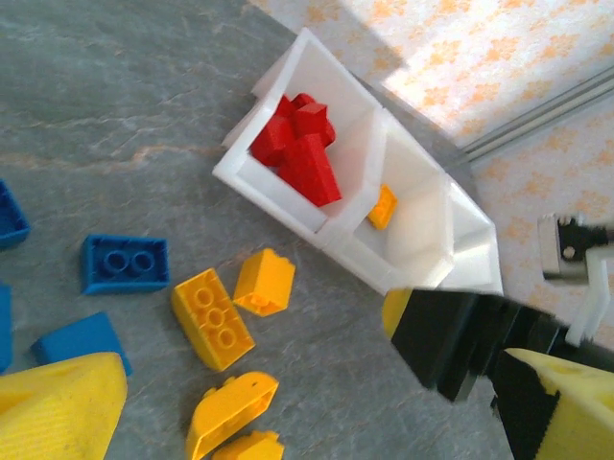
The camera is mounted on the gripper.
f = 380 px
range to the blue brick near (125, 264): 23.3 cm
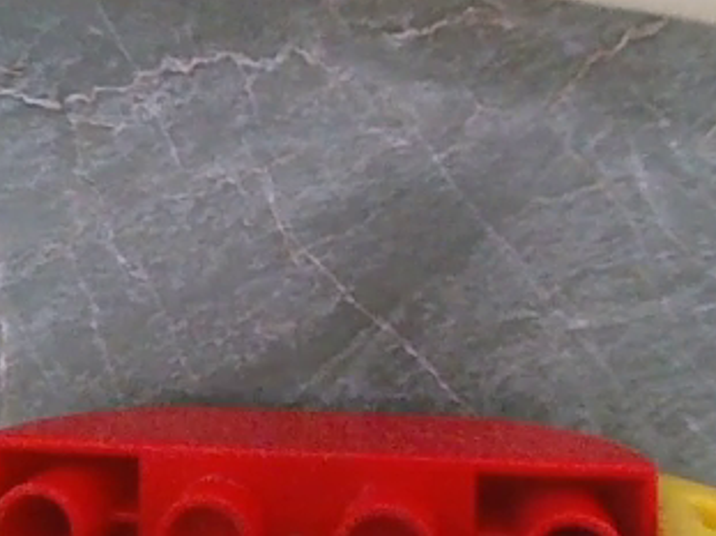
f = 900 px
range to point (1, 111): 11.2 cm
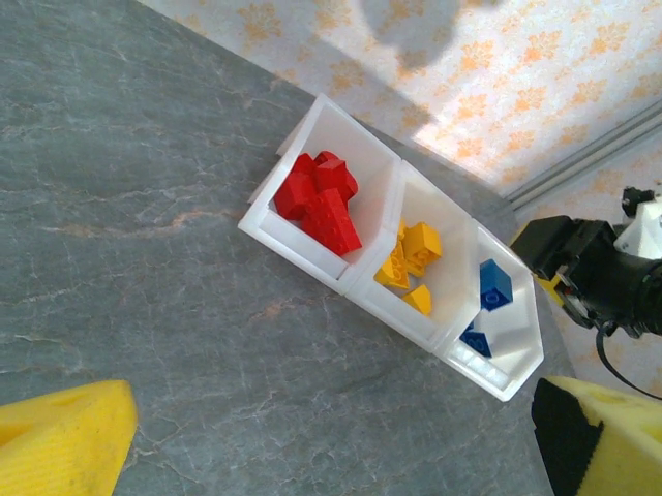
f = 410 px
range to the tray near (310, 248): 37.2 cm
